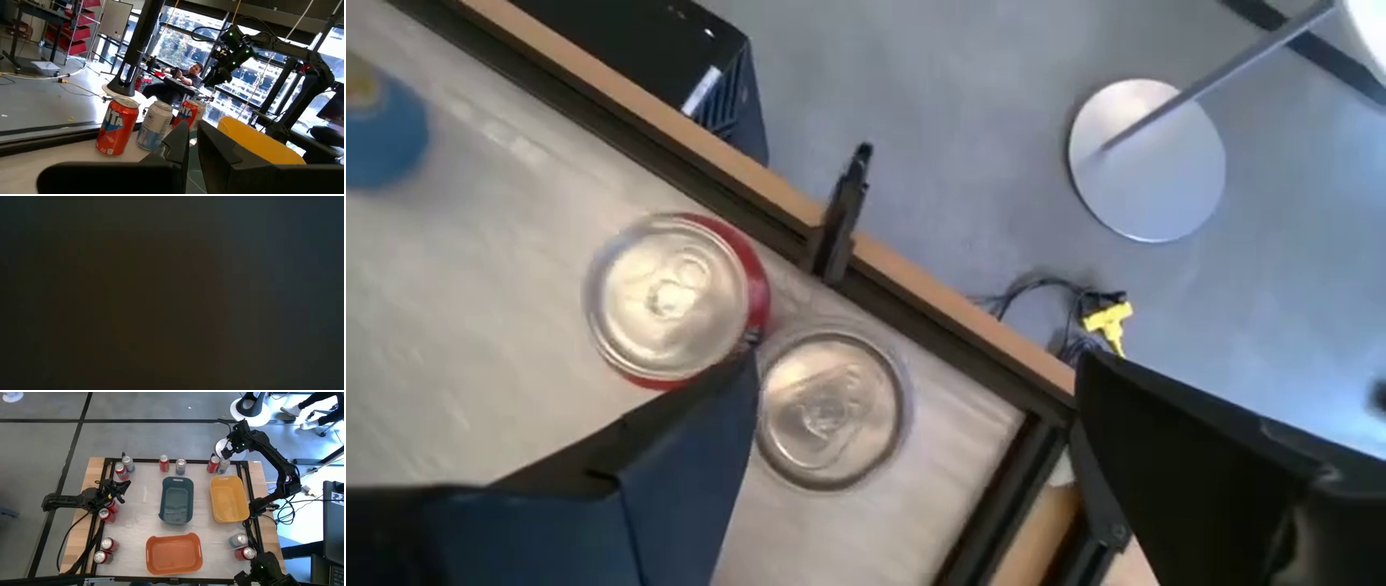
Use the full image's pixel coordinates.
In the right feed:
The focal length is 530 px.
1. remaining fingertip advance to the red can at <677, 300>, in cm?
7.2 cm.
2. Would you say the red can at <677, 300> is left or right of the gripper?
Left.
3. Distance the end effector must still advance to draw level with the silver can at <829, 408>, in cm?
16.9 cm.
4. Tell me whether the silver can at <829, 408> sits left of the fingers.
Yep.
